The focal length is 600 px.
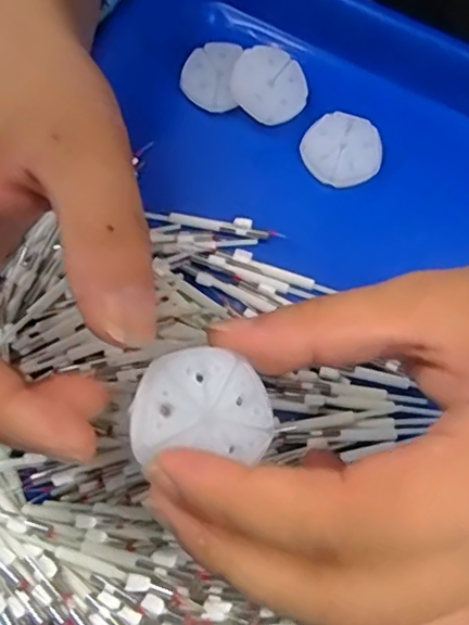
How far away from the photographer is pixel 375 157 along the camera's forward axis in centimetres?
29.0

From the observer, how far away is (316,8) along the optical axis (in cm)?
33.1

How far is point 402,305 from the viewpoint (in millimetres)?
163

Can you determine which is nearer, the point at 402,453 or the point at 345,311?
the point at 402,453

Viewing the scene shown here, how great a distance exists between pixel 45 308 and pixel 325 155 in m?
0.15

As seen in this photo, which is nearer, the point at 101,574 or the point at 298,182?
the point at 101,574

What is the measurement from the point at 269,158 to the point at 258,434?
180 mm

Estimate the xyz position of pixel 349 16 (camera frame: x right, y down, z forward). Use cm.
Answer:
(6.2, -16.0, 33.0)

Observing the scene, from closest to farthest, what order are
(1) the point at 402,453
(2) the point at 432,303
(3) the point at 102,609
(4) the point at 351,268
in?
(1) the point at 402,453 < (2) the point at 432,303 < (3) the point at 102,609 < (4) the point at 351,268

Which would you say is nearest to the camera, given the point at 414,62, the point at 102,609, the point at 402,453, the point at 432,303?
the point at 402,453

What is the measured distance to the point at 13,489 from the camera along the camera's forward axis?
0.25 meters

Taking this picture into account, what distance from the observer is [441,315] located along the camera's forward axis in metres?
0.16

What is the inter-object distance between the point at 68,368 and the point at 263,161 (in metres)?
0.14

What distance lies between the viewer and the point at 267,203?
0.956 ft

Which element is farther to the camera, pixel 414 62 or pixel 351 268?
pixel 414 62

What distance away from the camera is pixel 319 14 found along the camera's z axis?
13.06 inches

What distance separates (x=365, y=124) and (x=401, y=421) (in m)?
0.14

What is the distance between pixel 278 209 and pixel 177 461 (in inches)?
6.92

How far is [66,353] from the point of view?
262mm

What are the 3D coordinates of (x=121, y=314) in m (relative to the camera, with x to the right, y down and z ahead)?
(-0.027, 0.000, 0.146)

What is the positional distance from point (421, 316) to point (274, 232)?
0.442 feet

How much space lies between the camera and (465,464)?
0.13 metres

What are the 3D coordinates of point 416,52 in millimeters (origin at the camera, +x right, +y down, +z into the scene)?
(97, -139, 325)
